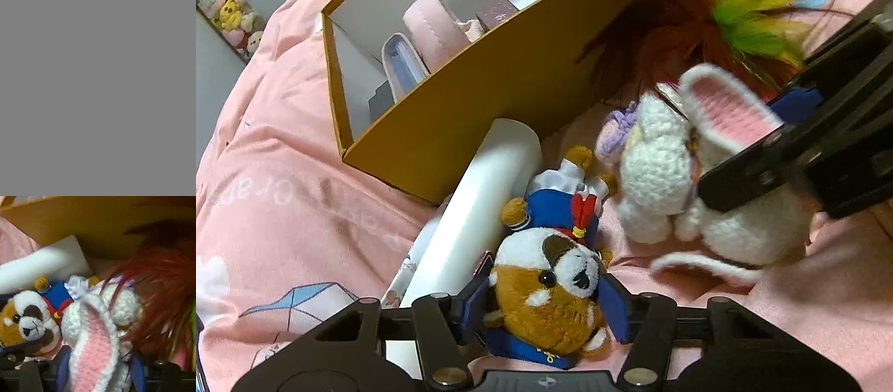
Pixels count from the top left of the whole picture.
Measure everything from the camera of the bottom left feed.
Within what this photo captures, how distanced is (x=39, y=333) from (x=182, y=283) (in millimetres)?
137

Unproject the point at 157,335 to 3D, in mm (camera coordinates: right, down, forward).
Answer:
(36, 25, 132)

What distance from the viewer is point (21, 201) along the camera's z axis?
0.251 meters

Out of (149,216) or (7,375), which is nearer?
(7,375)

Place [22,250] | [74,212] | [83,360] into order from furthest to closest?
[22,250] → [74,212] → [83,360]

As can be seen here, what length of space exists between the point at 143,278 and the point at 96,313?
53mm

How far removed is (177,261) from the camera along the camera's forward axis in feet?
0.469

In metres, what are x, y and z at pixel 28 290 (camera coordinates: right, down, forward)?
(-0.072, -0.004, 0.228)

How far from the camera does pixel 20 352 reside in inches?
7.24

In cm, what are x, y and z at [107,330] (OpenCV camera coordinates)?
(0.5, 1.8, 11.3)

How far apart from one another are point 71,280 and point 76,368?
0.440 feet

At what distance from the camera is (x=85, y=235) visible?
0.729 feet

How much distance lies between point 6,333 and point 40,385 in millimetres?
148

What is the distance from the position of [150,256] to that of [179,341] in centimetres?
6.3

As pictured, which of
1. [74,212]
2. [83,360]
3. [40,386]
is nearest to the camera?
[40,386]

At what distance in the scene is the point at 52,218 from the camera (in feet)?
0.690

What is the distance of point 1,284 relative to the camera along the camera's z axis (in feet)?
0.748

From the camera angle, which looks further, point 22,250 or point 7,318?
point 22,250

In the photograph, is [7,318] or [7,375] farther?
[7,318]

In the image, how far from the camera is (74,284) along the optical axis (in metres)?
0.232

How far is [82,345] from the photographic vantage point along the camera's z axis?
4.55 inches

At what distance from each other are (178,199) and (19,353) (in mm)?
171

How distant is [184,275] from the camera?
0.137 m
